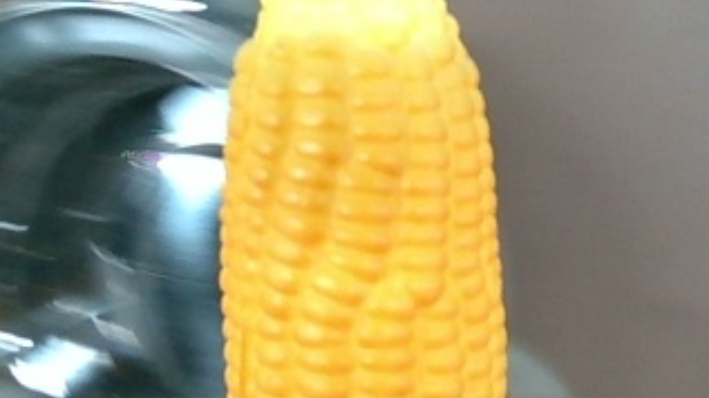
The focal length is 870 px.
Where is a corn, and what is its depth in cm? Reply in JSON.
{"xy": [363, 307], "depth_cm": 12.2}
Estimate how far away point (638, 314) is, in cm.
38.7
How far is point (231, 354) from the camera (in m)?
0.134
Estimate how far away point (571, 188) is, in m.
0.384
